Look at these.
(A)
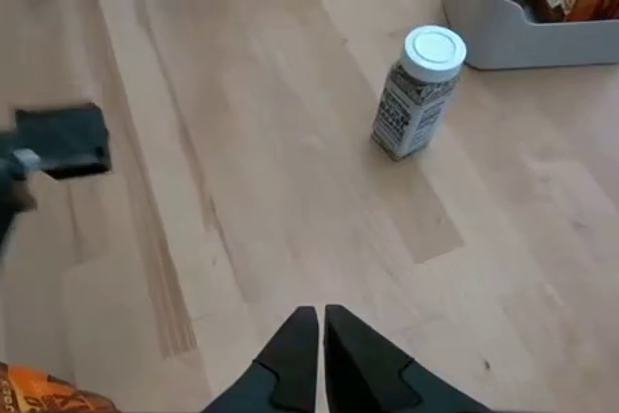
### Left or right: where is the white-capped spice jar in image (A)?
right

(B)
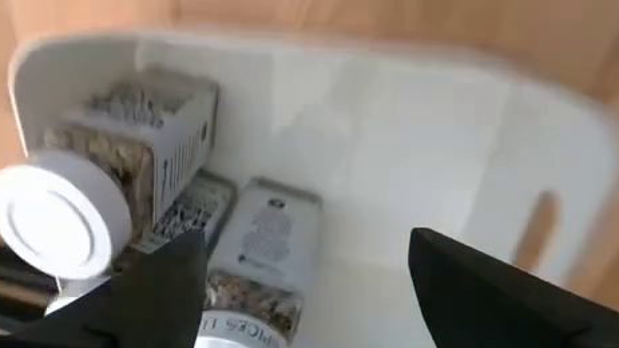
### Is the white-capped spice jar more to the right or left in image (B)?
left

